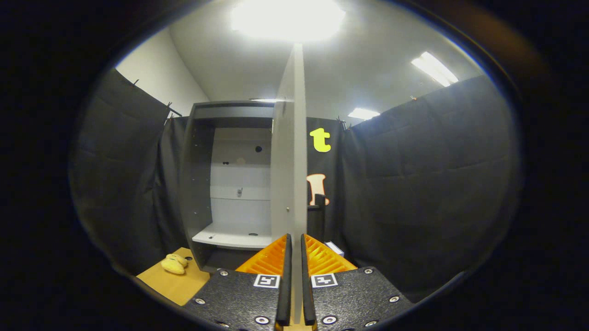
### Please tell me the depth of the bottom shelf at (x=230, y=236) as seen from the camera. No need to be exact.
54 cm

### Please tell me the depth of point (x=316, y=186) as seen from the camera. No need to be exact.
126 cm

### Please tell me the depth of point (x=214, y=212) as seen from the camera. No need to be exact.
70 cm

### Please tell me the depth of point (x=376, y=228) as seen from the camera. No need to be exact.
91 cm

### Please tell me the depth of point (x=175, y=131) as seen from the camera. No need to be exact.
98 cm

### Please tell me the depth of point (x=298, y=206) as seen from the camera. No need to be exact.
14 cm

